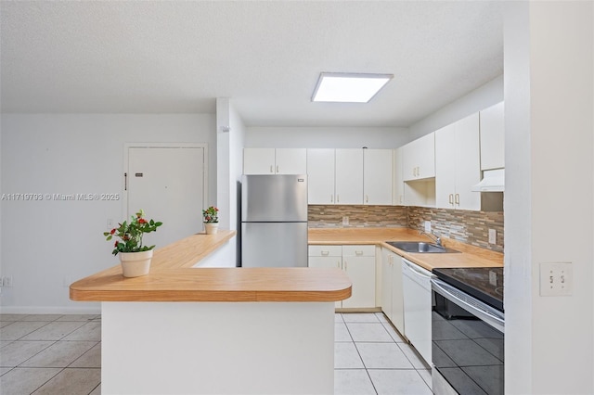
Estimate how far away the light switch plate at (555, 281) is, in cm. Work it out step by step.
Opposite edges: (555, 262), (555, 296)
True size ≈ 11.7 cm
Size in the image = 296 - 262 = 34 px
Focal length ≈ 290 px
Distance from the camera = focal length · true size / size in the image = 290 · 11.7 / 34 = 99.8 cm
